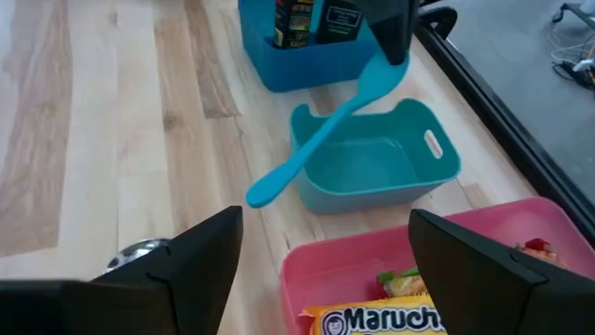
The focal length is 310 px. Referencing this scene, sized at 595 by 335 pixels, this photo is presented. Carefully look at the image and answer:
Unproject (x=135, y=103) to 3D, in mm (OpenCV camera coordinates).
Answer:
(-177, -70, 333)

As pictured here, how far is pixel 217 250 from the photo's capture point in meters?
0.08

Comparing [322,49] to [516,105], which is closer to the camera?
[322,49]

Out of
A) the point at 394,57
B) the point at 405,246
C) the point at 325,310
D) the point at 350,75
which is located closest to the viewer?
the point at 325,310

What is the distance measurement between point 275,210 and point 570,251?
0.834 ft

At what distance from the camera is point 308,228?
287 millimetres

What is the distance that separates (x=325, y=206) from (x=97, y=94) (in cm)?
27.3

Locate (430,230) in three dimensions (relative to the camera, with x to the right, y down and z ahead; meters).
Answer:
(0.040, 0.019, 0.092)

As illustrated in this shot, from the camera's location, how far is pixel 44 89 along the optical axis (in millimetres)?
322

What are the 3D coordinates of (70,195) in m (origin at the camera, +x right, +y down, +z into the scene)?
(-0.198, 0.025, 0.266)

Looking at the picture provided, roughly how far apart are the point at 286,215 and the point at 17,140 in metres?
0.26

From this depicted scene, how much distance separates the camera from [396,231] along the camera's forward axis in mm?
233

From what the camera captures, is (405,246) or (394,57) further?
(405,246)

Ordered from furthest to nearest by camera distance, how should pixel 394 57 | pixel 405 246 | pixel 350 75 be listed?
pixel 350 75 → pixel 405 246 → pixel 394 57

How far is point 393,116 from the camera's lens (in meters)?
0.34

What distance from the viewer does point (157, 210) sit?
27.2cm

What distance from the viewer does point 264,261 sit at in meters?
0.26

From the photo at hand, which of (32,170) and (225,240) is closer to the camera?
(225,240)

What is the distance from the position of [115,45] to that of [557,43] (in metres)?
3.31

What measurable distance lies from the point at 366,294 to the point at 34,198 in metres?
0.29

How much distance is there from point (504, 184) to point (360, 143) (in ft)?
0.59

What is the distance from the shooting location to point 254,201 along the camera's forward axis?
19.2 centimetres

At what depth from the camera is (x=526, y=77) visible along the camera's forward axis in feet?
7.03
